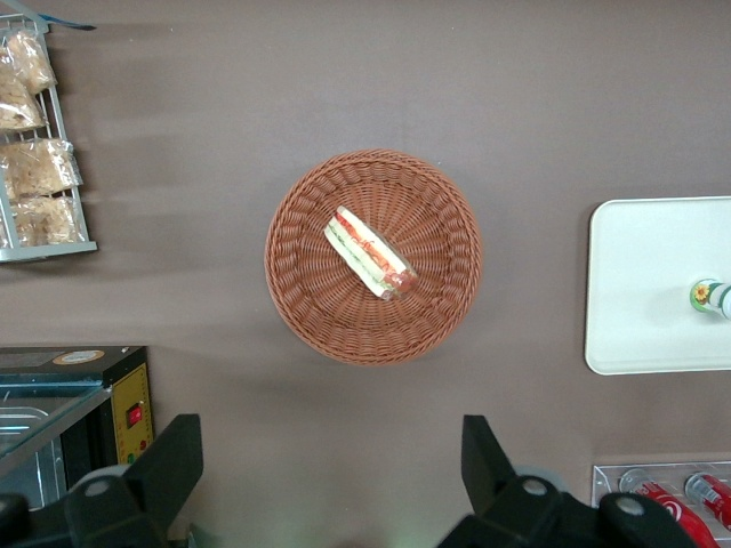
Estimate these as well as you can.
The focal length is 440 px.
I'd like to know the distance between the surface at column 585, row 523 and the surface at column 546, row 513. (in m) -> 0.012 m
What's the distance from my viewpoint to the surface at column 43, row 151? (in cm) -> 54.7 cm
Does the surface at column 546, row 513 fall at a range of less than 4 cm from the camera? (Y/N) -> N
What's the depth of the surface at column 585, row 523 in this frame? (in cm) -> 9.5 cm
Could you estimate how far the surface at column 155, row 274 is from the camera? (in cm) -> 62.4 cm
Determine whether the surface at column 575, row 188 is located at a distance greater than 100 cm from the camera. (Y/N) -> N
